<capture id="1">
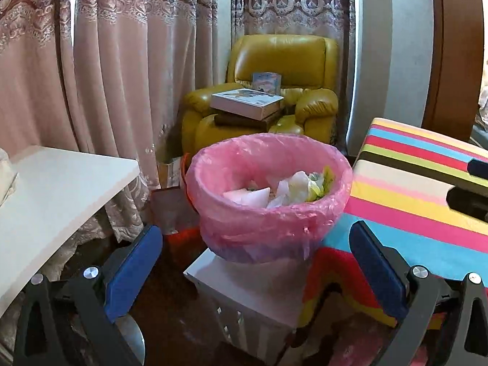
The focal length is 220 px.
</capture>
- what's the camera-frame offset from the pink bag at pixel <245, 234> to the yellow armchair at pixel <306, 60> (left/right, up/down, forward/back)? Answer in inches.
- right: 14.5 in, up: 32.3 in, forward: 48.0 in
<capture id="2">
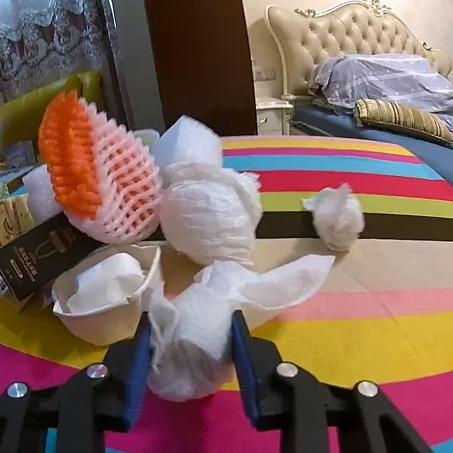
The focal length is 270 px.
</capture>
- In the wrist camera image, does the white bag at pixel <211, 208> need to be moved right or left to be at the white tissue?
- right
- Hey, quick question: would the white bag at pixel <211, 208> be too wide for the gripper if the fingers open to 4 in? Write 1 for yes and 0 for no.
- 0
